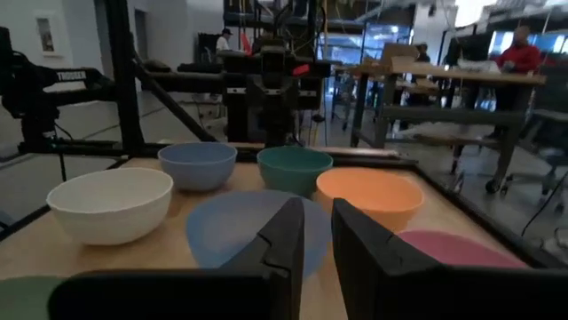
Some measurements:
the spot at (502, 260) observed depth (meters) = 0.30
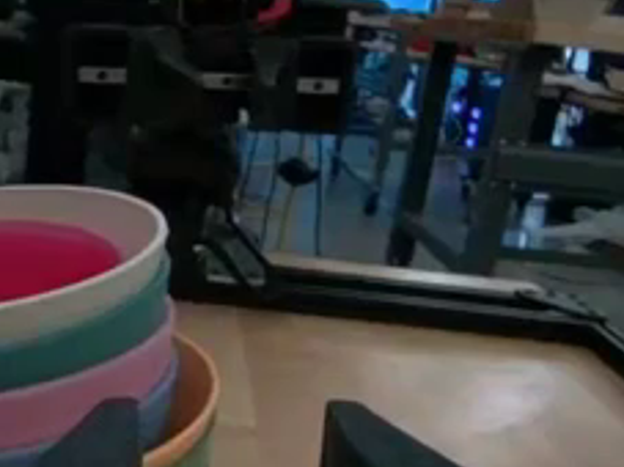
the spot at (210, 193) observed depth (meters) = 0.75
